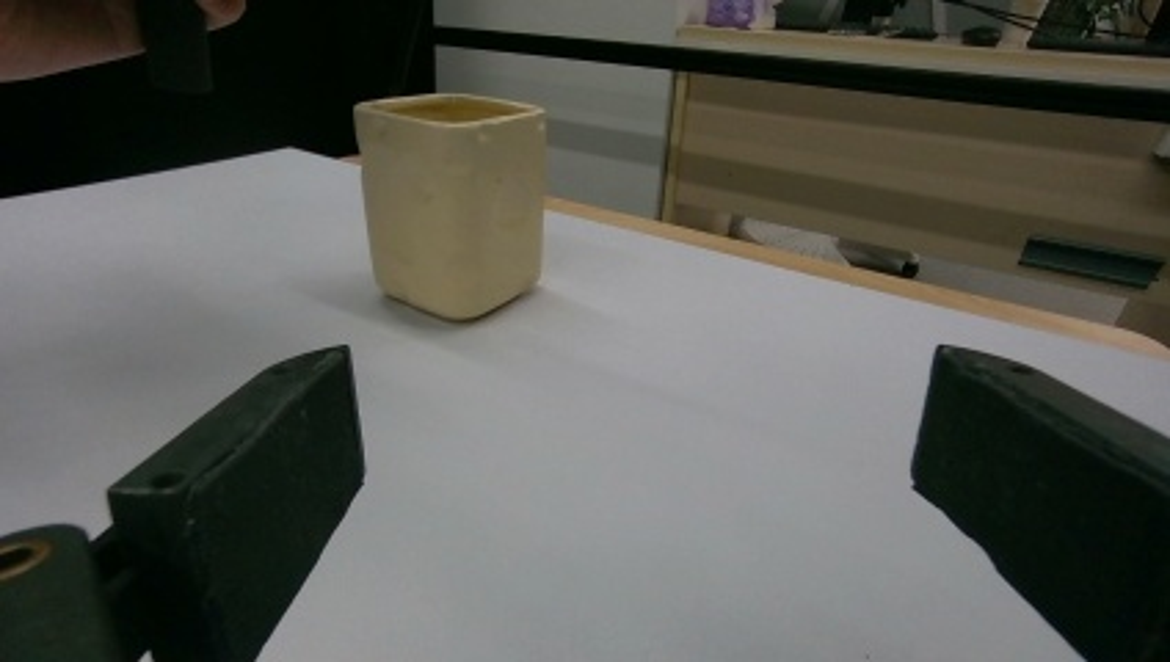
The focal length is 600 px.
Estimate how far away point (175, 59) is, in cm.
26.1
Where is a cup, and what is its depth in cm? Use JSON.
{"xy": [451, 202], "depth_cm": 29.9}
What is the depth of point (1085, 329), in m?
0.419
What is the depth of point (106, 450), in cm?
23.3
